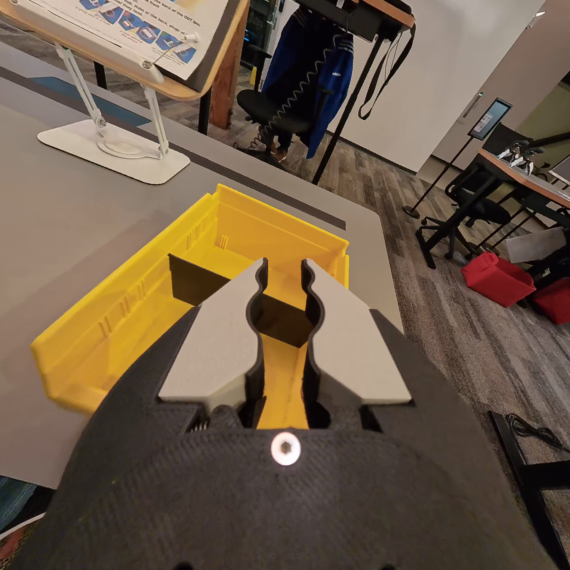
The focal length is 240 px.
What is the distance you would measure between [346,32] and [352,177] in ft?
5.24

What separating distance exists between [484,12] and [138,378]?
5.16 metres

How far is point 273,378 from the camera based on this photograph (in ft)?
0.95

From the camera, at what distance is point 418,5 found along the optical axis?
9.921ft

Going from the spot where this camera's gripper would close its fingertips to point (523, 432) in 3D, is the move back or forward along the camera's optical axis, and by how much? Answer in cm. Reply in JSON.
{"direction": "forward", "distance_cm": 112.3}

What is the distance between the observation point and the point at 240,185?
1.879 feet

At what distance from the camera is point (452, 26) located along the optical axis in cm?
309.8

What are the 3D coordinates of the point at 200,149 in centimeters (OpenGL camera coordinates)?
(-22.1, 35.2, -62.2)

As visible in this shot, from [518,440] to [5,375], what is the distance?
1.94 meters

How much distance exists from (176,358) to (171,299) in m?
0.26

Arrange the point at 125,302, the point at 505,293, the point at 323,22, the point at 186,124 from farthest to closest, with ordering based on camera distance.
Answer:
the point at 186,124 > the point at 505,293 > the point at 323,22 > the point at 125,302

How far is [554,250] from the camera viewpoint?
2.42 m

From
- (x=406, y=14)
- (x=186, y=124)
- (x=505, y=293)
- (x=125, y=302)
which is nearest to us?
(x=125, y=302)

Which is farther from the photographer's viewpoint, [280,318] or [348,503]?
[280,318]

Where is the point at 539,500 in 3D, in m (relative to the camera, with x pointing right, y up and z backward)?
(1.069, -0.906, -1.003)

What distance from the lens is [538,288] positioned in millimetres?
2450

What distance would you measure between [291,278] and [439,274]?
223.8cm

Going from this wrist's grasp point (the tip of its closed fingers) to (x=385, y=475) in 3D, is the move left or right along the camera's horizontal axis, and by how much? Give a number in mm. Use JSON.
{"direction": "right", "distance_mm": 19}

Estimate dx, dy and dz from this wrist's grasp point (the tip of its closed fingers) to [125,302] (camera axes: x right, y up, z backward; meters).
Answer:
(-0.145, -0.031, -0.064)

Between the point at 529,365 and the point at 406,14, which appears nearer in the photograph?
the point at 406,14

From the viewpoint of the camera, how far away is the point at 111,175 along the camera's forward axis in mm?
435

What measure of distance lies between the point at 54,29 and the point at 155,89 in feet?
0.49

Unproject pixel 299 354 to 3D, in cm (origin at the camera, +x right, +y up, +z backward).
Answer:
(2.0, -9.3, -32.1)

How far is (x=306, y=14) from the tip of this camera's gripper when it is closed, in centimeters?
239.8

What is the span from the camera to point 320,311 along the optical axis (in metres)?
0.10

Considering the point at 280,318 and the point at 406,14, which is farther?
the point at 406,14

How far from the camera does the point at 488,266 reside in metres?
2.09
